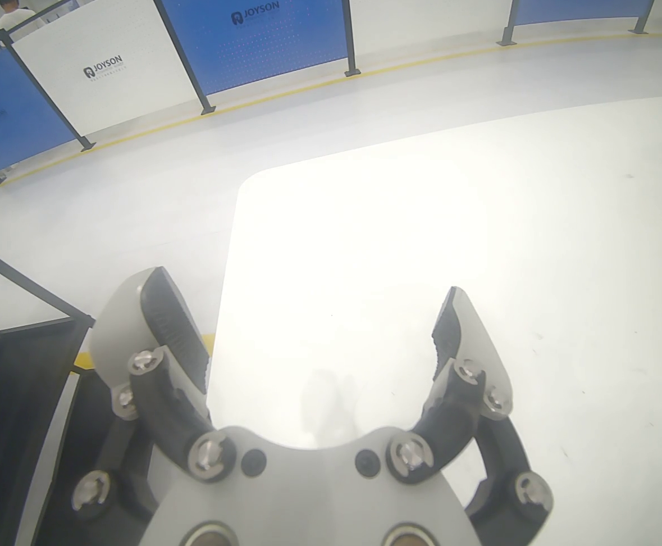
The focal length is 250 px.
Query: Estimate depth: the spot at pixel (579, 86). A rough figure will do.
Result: It's 162 centimeters away.
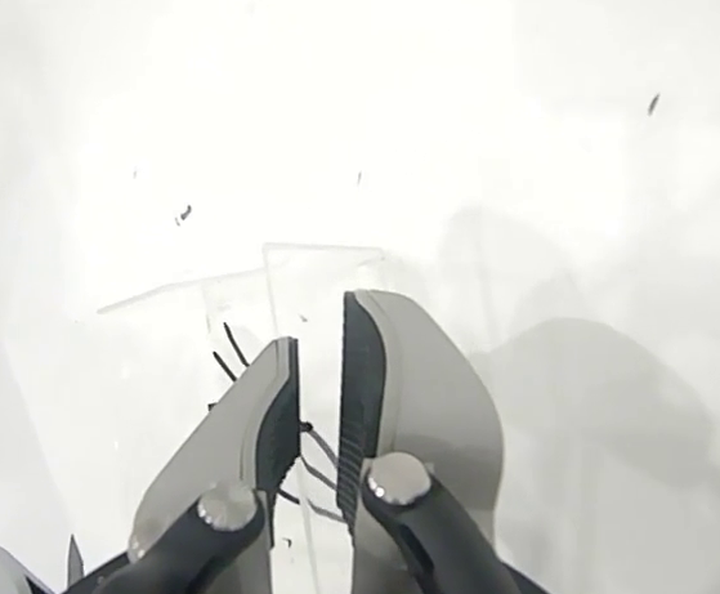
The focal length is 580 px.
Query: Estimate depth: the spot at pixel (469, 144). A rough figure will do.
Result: It's 16 centimeters away.
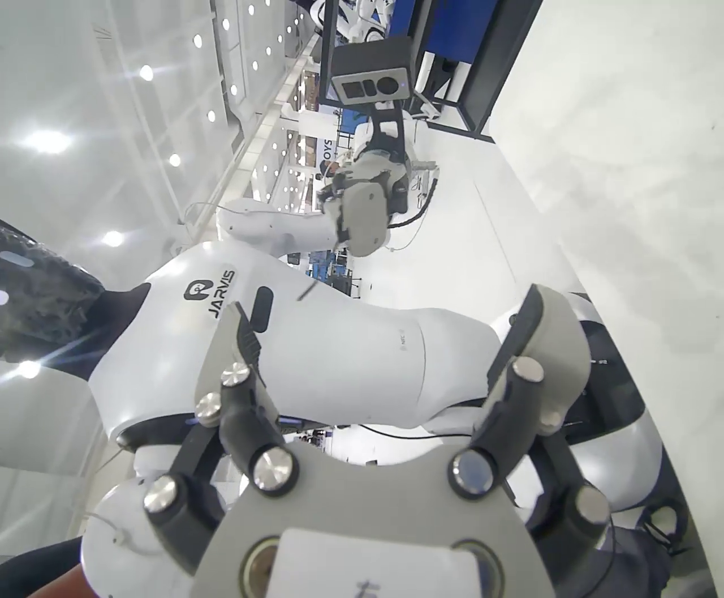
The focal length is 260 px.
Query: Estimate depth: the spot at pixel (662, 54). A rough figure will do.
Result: It's 26 centimeters away.
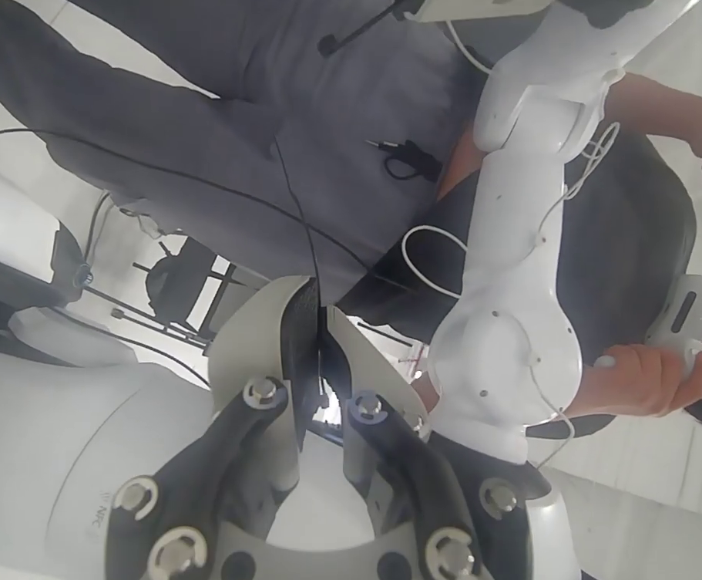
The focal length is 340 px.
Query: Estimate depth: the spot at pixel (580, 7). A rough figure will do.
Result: It's 13 centimeters away.
